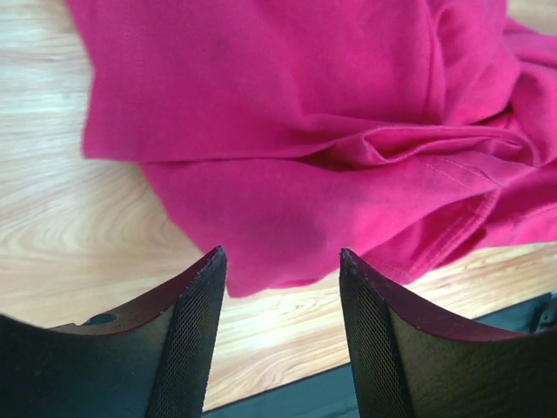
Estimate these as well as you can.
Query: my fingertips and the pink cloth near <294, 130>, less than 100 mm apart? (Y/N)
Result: Y.
